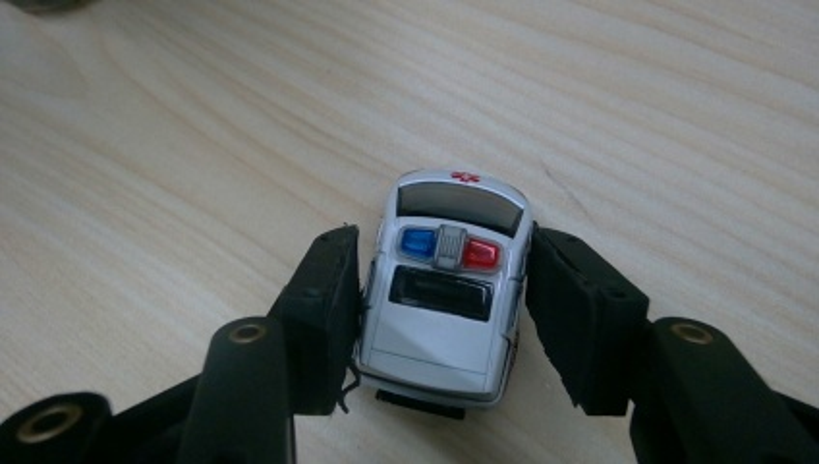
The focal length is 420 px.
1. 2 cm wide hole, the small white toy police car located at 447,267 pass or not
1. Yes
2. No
2
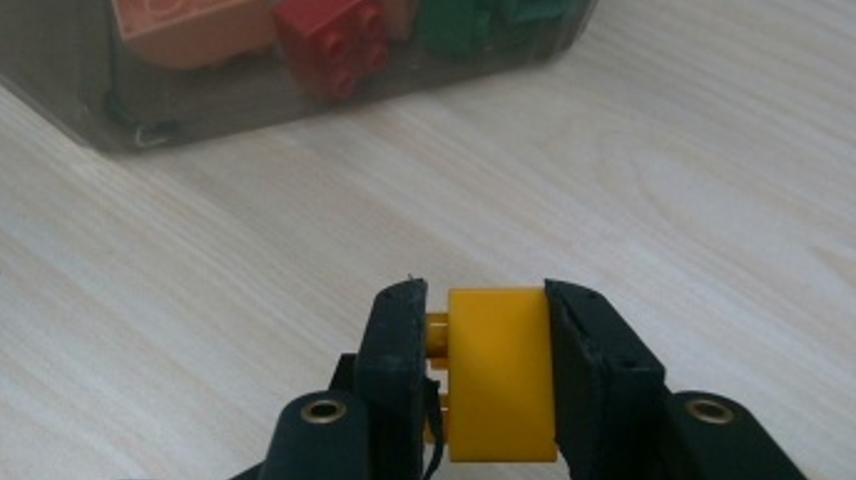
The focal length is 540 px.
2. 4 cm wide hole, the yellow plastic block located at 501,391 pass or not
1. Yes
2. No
1
